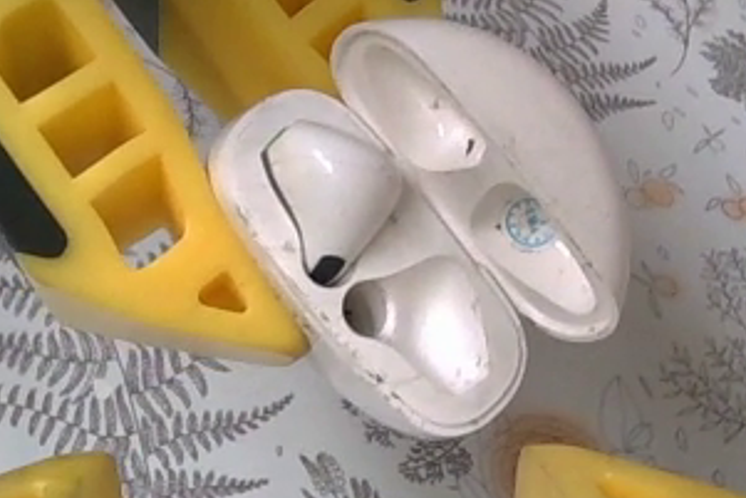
The width of the earbud at (338, 184) is 1.4 cm.
The photo places the earbud at (338, 184) at a depth of 11.5 cm.
The estimated depth of the charging case from the camera is 11.8 cm.
